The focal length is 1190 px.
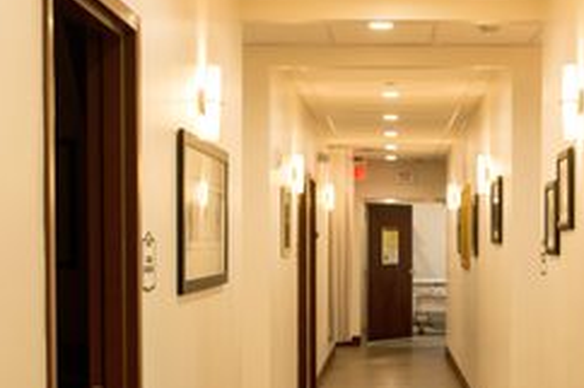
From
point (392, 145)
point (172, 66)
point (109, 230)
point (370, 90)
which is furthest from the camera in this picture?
point (392, 145)

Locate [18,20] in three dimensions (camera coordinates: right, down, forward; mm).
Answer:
(-574, -362, 2517)

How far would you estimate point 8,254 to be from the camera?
243 cm

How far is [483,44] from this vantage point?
25.2 ft

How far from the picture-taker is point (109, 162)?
141 inches

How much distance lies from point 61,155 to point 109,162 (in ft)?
0.92

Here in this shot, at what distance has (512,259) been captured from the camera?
7.72 m

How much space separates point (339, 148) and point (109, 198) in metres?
12.6

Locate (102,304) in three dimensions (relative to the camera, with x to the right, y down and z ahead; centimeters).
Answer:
(-57, 33, 353)

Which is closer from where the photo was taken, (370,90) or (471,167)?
(370,90)

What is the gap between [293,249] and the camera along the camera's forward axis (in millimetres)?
9565

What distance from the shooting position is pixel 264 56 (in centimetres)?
785

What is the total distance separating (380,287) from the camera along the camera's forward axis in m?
18.5

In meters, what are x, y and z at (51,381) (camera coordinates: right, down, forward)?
(-0.55, 0.43, 2.70)

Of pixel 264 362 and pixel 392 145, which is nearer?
pixel 264 362

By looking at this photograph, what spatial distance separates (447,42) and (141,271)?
4.41m

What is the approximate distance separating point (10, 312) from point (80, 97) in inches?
54.6

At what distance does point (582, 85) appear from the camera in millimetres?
4908

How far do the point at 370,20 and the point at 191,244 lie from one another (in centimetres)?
221

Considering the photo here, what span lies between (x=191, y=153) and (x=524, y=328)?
3760 millimetres

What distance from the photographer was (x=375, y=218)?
61.5ft

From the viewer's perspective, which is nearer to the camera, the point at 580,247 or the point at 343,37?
the point at 580,247

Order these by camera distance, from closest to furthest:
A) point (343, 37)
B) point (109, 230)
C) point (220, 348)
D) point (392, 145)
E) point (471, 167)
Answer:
1. point (109, 230)
2. point (220, 348)
3. point (343, 37)
4. point (471, 167)
5. point (392, 145)
